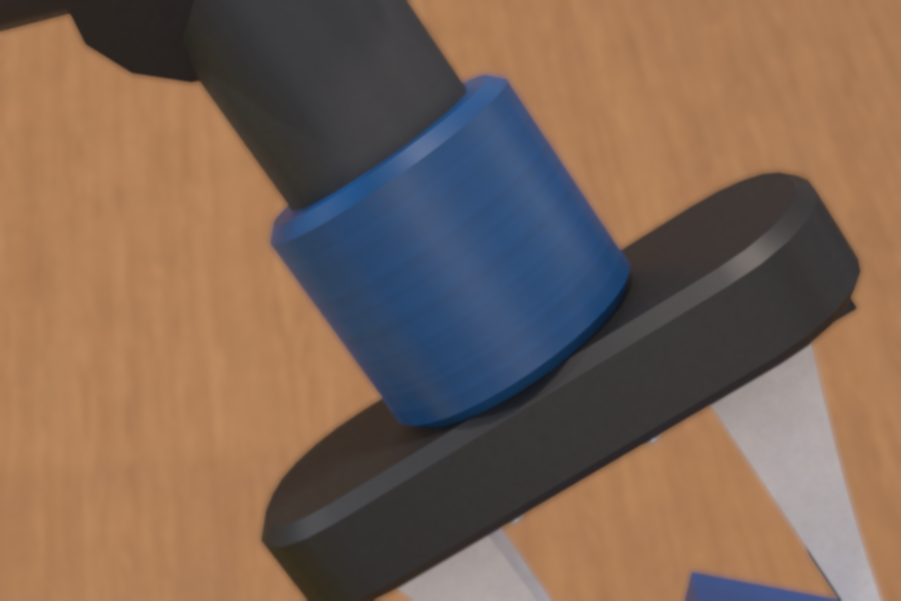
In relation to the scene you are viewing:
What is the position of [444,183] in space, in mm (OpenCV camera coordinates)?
(-1, -23, 286)

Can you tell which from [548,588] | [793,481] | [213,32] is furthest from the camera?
[548,588]

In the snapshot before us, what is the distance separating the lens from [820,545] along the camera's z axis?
0.331 meters

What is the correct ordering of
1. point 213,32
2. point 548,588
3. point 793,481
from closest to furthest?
point 213,32 < point 793,481 < point 548,588

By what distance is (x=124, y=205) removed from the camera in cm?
163.7

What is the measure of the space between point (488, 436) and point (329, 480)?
0.045m

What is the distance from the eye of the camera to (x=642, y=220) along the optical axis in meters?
1.707

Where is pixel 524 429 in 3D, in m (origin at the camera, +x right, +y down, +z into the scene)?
(0.015, 0.026, 0.299)

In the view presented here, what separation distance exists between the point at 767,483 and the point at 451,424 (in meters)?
0.074

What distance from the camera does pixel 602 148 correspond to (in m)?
1.762

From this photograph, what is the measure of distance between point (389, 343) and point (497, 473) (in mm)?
35

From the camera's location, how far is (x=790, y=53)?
1.887 meters

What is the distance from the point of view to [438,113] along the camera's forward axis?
295mm

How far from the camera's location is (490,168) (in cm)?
29.0

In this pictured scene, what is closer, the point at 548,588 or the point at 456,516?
the point at 456,516

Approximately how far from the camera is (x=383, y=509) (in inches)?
12.05

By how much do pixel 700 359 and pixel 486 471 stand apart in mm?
49

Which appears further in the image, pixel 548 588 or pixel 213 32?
pixel 548 588

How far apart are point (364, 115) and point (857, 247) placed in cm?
151.4

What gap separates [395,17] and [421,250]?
48 millimetres

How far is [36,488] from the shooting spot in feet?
4.715

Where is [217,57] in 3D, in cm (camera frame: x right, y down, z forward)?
(-4.6, -4.8, 29.1)
